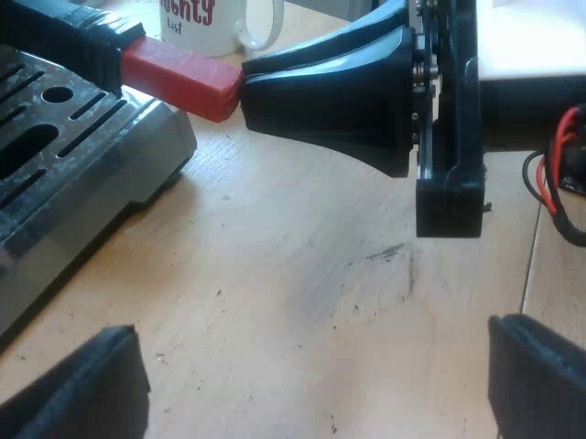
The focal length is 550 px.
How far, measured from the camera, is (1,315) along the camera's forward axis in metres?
0.270

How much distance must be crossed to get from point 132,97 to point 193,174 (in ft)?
0.230

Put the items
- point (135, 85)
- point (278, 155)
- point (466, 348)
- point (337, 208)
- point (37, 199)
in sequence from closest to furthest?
point (135, 85), point (37, 199), point (466, 348), point (337, 208), point (278, 155)

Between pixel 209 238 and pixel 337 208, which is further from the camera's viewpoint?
pixel 337 208

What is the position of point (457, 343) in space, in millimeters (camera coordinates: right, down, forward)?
(95, 67, 337)

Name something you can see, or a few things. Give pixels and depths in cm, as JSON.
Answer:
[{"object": "drip tray", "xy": [55, 155], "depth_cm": 31.9}, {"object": "white mug", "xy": [206, 23], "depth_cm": 49.6}, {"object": "wooden tabletop", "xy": [303, 274], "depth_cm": 35.8}]

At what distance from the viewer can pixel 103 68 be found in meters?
0.225

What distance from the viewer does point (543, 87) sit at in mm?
185

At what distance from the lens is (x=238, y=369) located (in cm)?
30.5

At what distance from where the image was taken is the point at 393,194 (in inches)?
16.71

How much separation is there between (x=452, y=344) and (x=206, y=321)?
5.82 inches

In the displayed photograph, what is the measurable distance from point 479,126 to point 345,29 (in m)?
0.090

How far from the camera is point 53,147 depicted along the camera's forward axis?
12.74 inches

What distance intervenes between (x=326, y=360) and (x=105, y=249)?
155 millimetres

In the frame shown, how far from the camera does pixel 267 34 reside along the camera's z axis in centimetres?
57.2

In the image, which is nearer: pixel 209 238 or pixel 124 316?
pixel 124 316

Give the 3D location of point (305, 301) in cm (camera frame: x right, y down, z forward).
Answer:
(0.3, 4.2, 34.4)

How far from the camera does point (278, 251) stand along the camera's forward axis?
369mm
